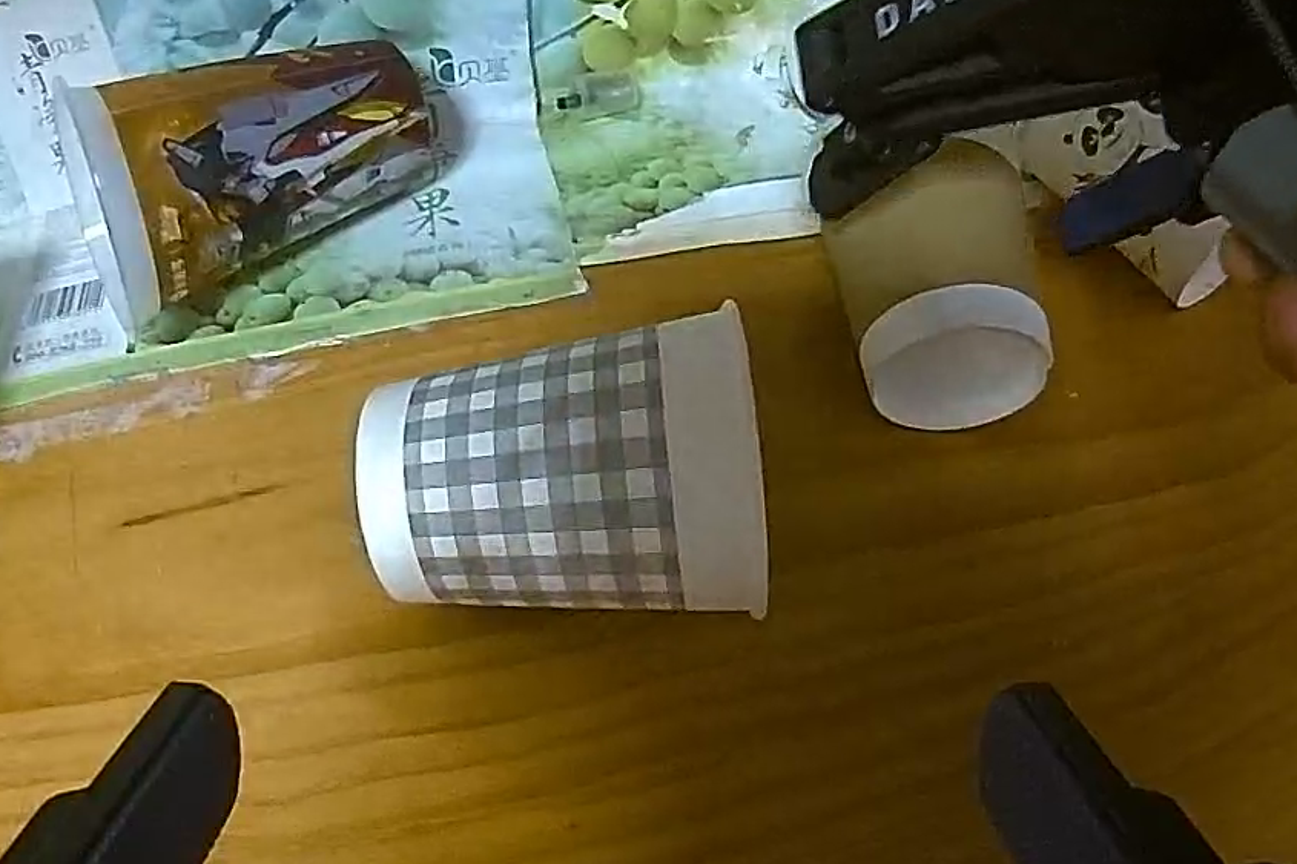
What size is the grey checked paper cup along its longest edge?
[A] 13.9 cm
[B] 8.3 cm
=> B
gripper aperture needed for the grey checked paper cup?
[A] 12.1 cm
[B] 5.5 cm
[C] 2.5 cm
=> B
